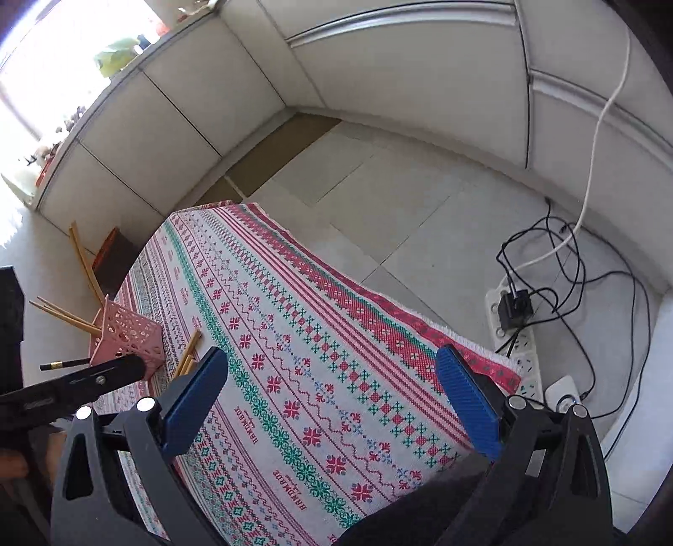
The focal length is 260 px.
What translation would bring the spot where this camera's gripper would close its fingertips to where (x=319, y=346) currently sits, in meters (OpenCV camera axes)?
(-0.012, 0.018, 0.071)

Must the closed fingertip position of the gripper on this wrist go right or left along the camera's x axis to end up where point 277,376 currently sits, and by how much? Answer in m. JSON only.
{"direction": "left", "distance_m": 0.047}

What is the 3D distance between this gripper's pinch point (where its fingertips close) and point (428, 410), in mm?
80

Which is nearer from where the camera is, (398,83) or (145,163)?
(398,83)

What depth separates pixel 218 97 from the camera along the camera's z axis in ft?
2.797

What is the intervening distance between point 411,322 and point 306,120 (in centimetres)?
115.1

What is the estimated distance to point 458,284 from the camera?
43.0cm

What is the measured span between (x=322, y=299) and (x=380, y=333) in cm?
5.9

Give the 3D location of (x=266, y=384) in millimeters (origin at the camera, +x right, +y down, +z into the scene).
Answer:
(-56, 92, 205)

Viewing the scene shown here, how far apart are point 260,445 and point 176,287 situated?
277mm

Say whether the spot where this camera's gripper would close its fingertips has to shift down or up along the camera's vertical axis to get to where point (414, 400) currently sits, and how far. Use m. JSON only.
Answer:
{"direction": "down", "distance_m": 0.044}

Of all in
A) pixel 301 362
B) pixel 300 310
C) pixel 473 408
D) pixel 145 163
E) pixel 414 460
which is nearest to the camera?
pixel 473 408

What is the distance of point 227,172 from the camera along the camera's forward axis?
3.660 feet

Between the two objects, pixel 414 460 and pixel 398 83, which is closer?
pixel 414 460

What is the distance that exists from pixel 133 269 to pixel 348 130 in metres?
0.819

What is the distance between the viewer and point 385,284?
50.0 centimetres

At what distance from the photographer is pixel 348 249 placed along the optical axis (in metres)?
0.578

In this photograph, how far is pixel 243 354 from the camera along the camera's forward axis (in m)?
0.232

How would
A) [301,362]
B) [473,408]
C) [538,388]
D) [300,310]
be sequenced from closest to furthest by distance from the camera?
[473,408] < [301,362] < [300,310] < [538,388]

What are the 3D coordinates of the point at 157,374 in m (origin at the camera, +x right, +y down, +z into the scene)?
(-0.244, 0.135, 0.284)

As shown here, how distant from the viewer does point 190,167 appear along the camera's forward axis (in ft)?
3.240

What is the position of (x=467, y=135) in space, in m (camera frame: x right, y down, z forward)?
(0.293, -0.308, 0.443)

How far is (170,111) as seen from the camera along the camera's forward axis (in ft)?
2.521

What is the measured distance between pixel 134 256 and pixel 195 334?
0.917 metres

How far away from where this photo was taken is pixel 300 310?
0.736 ft

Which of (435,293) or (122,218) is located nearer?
(435,293)

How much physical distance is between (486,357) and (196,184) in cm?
128.2
